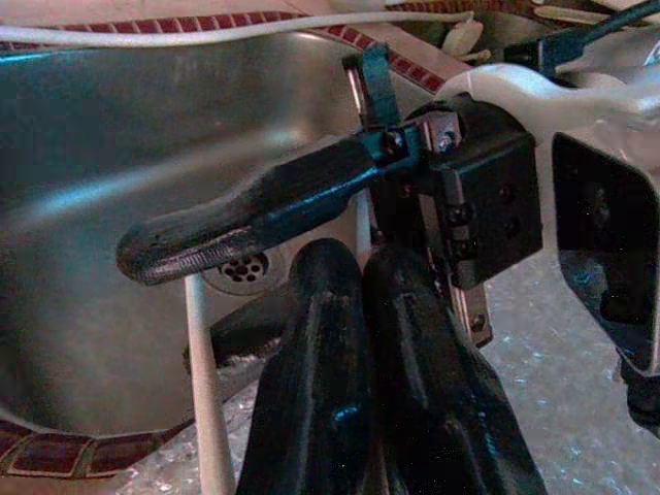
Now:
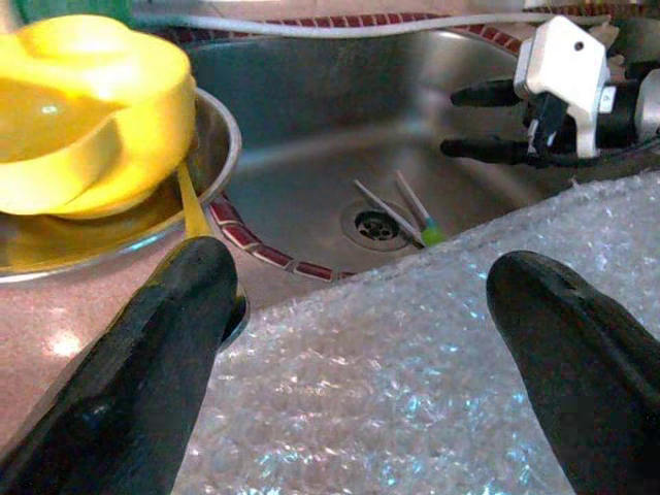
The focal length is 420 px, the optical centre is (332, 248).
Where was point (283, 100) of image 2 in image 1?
[110, 123]
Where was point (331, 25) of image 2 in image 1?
[159, 30]
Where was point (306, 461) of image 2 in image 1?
out of view
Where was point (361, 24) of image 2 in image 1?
[199, 28]
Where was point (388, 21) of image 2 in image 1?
[233, 23]
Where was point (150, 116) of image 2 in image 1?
out of view
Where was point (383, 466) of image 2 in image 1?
out of view
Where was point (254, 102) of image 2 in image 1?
[68, 129]
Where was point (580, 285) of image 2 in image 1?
on the gripper
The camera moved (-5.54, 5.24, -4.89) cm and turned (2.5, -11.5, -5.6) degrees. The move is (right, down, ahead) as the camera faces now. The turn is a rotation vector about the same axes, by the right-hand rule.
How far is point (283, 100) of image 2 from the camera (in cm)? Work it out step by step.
Match in image 1: (110, 123)
Lens distortion: small
With the camera's turn undone = (110, 123) rotated by (-2.5, 11.5, 5.6) degrees = (221, 136)
Shift in x = 221 - 283 = -62 px
Pixels from centre = 221 - 332 = -111 px
Depth = (focal length * move right - pixels from centre * move ahead) / shift = (420 * (-5.54) - (-111) * (-4.89)) / (-62) = (-2326.8 - 542.79) / (-62) = -2869.59 / (-62) = 46.3 cm
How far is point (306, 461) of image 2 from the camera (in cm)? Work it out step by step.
Match in image 1: out of view, so can't triangulate
Estimated depth: about 12.1 cm
